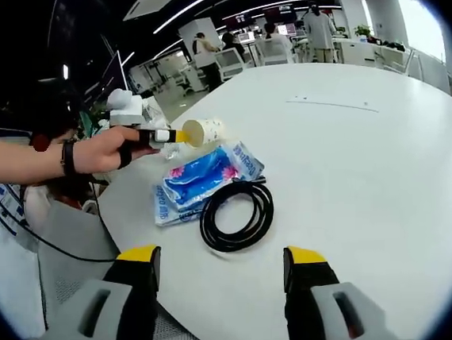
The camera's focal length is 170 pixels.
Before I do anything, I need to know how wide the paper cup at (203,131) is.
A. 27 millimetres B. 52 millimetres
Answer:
B
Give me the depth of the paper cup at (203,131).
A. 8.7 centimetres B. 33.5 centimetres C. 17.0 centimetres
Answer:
B
